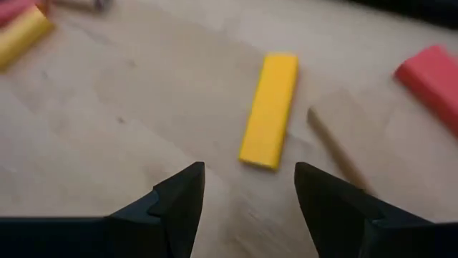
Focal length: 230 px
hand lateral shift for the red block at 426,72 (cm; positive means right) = 10
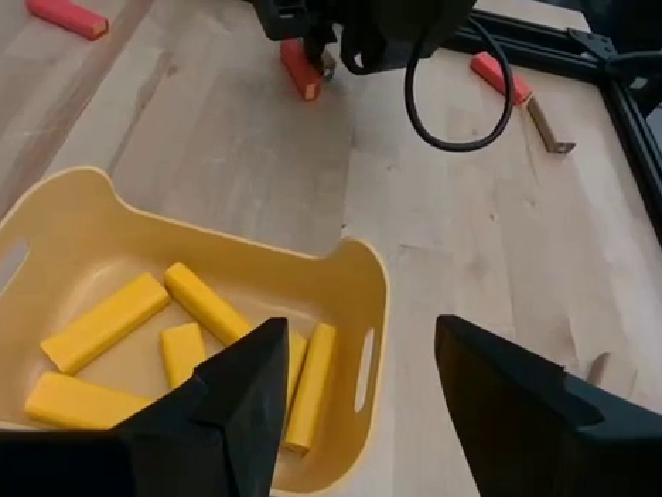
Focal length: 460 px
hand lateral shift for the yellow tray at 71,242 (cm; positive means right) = -16
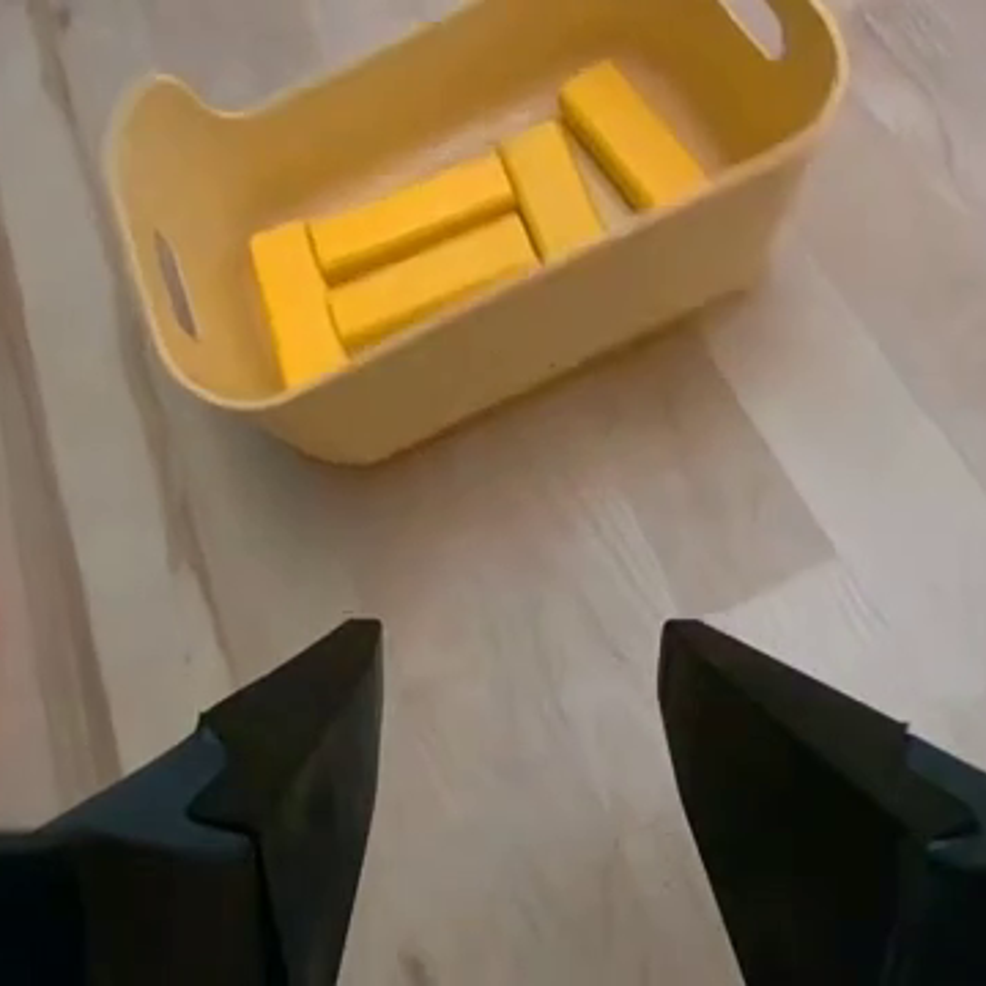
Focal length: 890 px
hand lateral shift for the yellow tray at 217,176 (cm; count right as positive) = -9
